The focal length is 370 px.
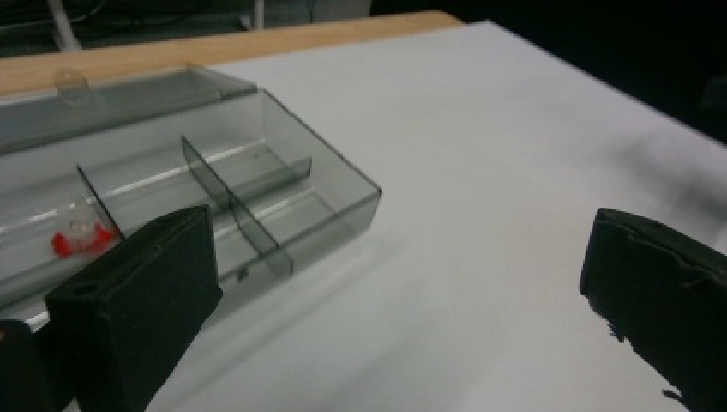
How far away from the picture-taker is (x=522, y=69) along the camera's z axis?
0.512m

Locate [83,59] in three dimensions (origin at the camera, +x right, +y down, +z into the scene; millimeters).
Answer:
(-263, -138, 348)

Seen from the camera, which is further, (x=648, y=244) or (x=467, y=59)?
(x=467, y=59)

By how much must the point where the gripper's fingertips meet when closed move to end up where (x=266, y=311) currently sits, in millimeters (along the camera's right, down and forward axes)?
(-60, 49, 82)

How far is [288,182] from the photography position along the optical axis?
25.1cm

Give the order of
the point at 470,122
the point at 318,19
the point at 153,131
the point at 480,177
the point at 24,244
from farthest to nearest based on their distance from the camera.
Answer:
the point at 318,19
the point at 470,122
the point at 480,177
the point at 153,131
the point at 24,244

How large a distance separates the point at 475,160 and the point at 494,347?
0.579ft

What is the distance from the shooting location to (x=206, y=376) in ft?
0.547

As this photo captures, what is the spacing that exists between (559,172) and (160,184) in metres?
0.338

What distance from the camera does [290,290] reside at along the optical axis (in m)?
0.205

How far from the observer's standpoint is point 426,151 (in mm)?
326

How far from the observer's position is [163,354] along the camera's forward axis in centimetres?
6.6

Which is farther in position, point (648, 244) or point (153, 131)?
point (153, 131)

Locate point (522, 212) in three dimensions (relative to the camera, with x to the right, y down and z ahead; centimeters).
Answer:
(12.9, 0.5, 29.7)

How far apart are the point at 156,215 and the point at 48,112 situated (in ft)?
0.415

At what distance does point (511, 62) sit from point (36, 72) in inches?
21.24

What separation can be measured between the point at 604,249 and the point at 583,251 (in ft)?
0.783

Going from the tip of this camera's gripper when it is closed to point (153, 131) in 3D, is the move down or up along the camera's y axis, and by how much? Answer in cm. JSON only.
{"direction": "up", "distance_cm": 5.3}

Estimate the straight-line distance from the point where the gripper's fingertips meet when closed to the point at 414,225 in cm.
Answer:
15.1

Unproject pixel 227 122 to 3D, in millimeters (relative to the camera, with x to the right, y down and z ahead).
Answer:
(-95, -59, 263)

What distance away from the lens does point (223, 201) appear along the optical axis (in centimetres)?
22.5

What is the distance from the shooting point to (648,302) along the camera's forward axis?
0.220 ft

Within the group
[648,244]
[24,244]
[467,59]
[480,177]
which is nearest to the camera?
[648,244]

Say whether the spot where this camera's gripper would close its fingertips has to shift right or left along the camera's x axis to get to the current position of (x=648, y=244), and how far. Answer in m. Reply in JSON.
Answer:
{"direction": "right", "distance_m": 0.041}

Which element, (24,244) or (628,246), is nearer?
(628,246)

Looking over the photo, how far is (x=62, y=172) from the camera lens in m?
0.210

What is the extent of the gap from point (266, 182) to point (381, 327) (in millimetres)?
114
